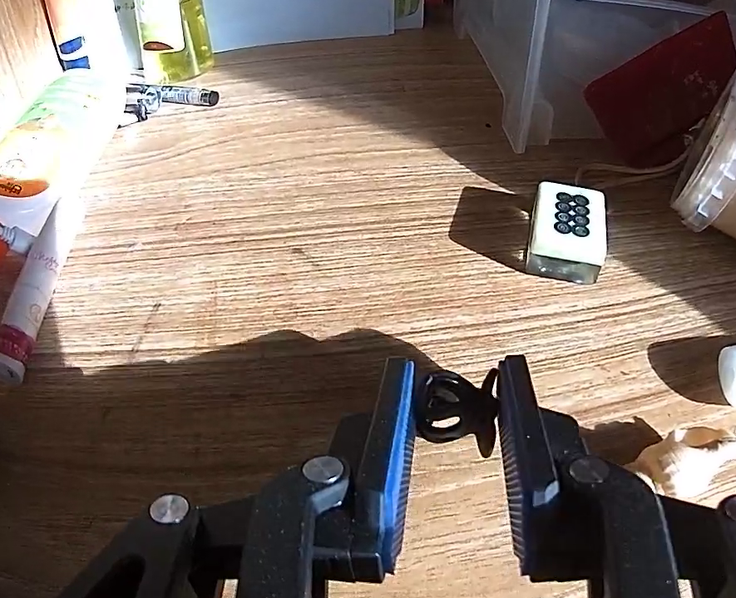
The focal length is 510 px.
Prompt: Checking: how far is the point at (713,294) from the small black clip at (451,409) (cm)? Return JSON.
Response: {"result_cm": 11.0}

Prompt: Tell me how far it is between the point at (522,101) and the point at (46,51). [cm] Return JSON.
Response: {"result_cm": 30.0}

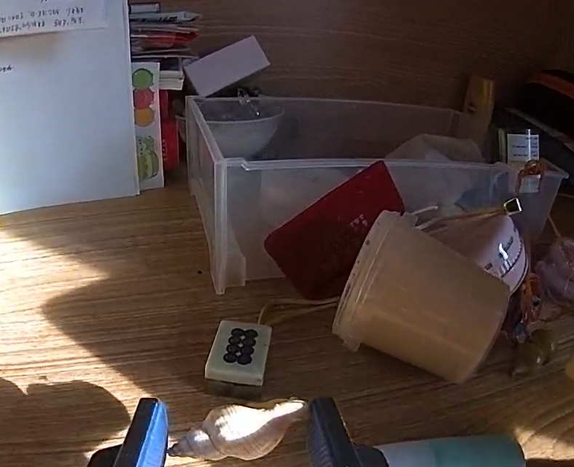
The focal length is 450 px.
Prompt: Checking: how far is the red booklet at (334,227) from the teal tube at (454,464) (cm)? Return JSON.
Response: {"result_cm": 13.2}

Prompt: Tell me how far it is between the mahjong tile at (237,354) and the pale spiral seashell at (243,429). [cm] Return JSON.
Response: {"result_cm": 7.3}

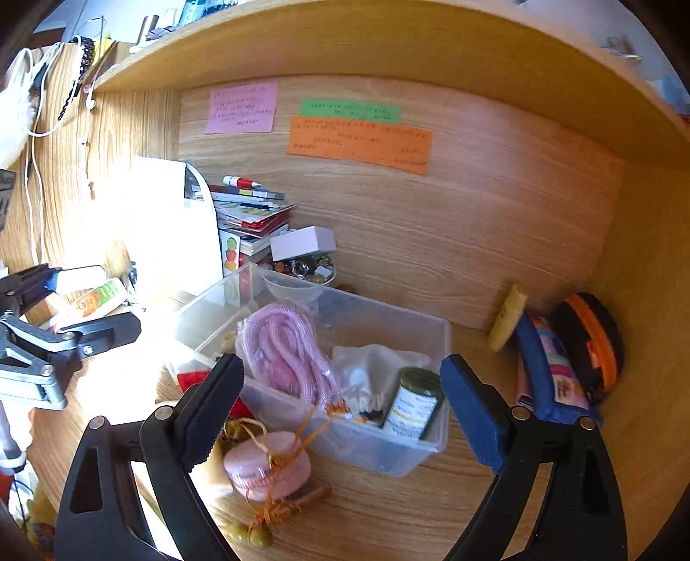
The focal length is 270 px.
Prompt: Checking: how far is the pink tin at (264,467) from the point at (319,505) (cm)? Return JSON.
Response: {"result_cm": 7.2}

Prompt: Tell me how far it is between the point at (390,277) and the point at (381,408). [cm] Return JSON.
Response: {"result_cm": 23.5}

